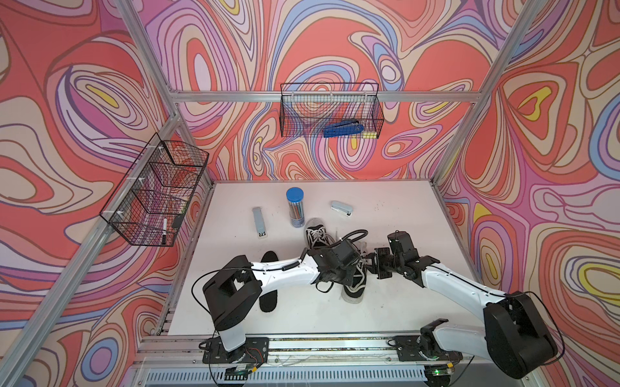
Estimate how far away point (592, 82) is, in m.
0.570
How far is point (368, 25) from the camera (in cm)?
76.6
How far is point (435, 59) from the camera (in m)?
0.832
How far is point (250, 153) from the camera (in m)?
1.139
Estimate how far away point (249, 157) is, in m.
1.158
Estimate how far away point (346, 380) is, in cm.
70.4
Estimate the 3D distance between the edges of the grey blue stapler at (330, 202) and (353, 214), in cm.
11.3
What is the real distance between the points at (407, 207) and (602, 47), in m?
0.722
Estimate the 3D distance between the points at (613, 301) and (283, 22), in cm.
113.0
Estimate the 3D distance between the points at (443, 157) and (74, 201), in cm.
137.7
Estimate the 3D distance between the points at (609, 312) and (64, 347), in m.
1.229
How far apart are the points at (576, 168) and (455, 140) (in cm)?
51.0
